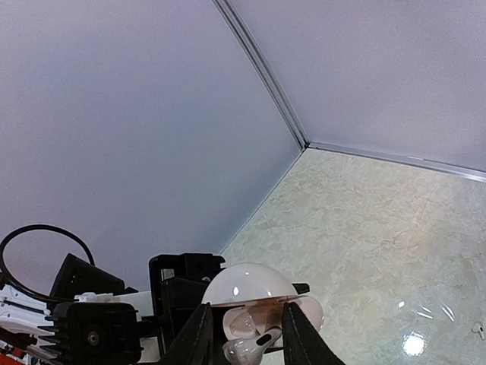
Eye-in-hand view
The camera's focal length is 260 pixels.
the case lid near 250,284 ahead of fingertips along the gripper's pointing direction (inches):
0.4
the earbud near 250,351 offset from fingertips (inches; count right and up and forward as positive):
(+0.1, -0.7, -0.3)
